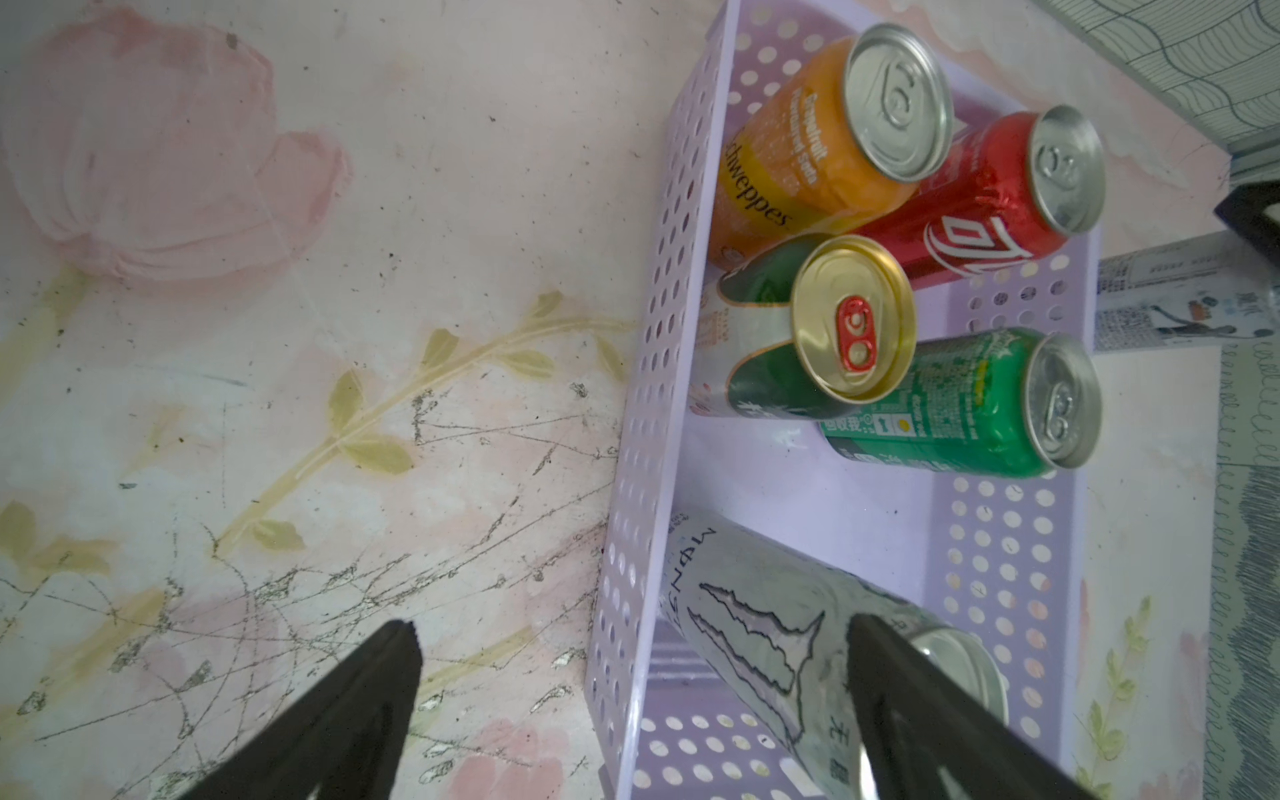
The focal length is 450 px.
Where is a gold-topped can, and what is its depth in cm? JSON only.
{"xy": [807, 321], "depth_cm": 15.0}
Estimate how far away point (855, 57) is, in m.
0.162
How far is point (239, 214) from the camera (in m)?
0.193
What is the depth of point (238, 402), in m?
0.190
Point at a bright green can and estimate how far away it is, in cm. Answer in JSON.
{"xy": [993, 407], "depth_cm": 19.0}
